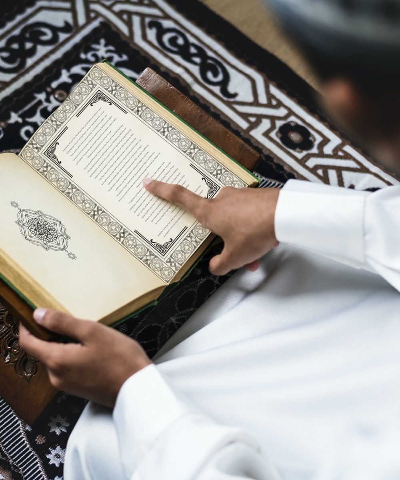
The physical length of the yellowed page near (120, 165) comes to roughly 230 mm.
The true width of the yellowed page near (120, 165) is 154 mm.
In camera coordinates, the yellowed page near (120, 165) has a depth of 815 mm.
